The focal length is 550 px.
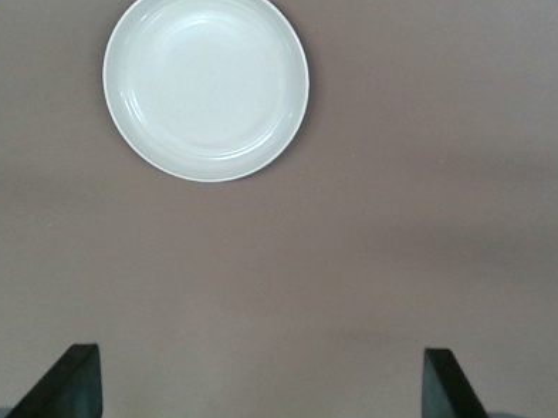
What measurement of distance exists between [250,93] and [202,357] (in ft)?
1.043

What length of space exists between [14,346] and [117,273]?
16.0 centimetres

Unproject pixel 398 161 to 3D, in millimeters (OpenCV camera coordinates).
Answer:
(125, -50, 570)

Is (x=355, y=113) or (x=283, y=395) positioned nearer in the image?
(x=355, y=113)

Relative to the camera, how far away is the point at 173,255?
24.39 inches

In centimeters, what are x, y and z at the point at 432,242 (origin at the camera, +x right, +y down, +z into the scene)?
(16.8, 3.6, 60.1)

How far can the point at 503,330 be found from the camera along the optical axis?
63.6cm

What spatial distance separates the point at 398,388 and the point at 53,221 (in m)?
0.441

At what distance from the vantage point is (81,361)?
14.3 cm

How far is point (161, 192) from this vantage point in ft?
1.948

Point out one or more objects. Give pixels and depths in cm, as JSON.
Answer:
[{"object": "beige plate", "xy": [206, 78], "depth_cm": 54.3}]

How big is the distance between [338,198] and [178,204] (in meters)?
0.172

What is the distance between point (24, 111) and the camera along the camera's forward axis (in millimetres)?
568

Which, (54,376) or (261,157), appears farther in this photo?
(261,157)

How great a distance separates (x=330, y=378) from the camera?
2.192ft

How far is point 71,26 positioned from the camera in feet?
1.755

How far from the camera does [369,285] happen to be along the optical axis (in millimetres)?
622

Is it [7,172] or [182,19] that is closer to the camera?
[182,19]
